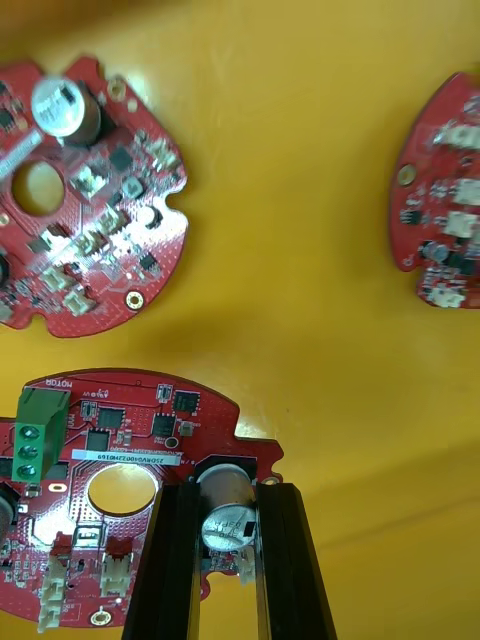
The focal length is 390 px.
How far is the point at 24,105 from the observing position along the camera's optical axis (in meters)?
0.127

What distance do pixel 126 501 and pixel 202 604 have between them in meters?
0.083

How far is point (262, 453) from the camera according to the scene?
119 mm

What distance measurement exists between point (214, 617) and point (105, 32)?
0.265 metres

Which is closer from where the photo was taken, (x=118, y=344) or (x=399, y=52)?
(x=399, y=52)

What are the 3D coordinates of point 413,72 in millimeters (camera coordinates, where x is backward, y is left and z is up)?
(-134, -63, 82)

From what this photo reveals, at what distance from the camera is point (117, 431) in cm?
11.1

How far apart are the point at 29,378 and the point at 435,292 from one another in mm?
169

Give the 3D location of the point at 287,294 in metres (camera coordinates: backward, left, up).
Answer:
(-0.160, -0.023, 0.006)

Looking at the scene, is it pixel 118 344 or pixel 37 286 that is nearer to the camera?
pixel 37 286

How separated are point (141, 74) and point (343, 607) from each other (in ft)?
0.811

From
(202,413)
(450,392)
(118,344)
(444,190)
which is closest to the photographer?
(202,413)

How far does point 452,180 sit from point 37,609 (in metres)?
0.196

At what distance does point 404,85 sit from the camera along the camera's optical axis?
135 mm

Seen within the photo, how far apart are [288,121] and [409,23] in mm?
49

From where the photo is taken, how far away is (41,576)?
0.120 m

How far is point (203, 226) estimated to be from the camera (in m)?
0.148

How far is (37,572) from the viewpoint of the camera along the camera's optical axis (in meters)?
0.119

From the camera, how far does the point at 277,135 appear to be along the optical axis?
0.138m

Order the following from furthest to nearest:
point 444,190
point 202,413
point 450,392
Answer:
point 450,392 > point 444,190 > point 202,413

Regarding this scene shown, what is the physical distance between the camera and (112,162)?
13.0 cm

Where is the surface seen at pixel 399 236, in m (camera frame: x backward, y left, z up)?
(-0.140, -0.061, 0.026)

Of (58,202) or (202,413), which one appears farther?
(58,202)
